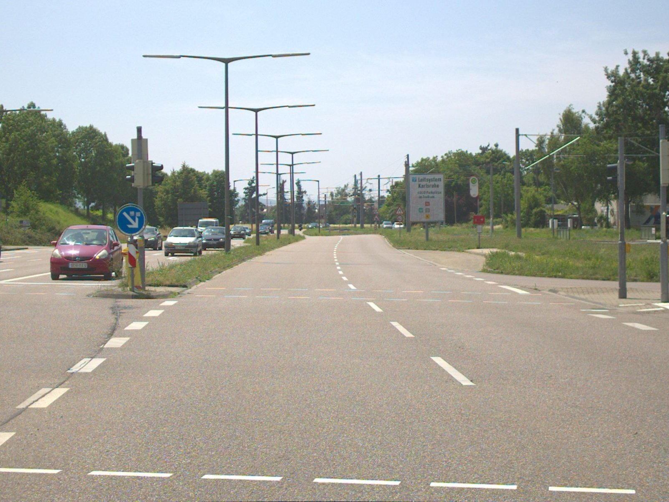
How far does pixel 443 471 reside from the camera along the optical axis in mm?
8972

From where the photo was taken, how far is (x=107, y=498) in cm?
799

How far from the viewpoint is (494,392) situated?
1322cm

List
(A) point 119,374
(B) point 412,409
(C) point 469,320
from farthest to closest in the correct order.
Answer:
(C) point 469,320 > (A) point 119,374 > (B) point 412,409

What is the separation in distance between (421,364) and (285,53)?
1909 inches

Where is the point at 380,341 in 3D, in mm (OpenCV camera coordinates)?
(606, 1177, 18809)

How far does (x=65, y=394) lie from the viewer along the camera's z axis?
509 inches

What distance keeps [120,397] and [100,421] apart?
1.69m

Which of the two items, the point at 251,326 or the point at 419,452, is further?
the point at 251,326

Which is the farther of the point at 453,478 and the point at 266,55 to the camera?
the point at 266,55

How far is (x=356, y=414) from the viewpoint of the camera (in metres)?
11.6

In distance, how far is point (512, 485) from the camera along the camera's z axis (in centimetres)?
843

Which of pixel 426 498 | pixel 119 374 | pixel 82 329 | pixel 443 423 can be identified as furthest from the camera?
pixel 82 329

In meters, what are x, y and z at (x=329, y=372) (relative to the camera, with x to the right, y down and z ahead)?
(-0.05, 1.26, 14.89)

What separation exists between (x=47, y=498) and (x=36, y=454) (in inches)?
60.9

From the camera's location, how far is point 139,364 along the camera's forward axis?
1565 cm

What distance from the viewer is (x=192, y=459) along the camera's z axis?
9.38m

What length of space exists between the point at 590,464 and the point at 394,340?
9.89 meters

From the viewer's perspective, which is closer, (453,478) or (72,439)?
(453,478)

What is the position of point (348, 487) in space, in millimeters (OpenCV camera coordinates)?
(79, 1374, 8404)

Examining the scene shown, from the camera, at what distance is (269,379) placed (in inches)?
560

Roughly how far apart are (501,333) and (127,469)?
12.1 m

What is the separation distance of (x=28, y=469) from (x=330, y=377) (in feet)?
19.1
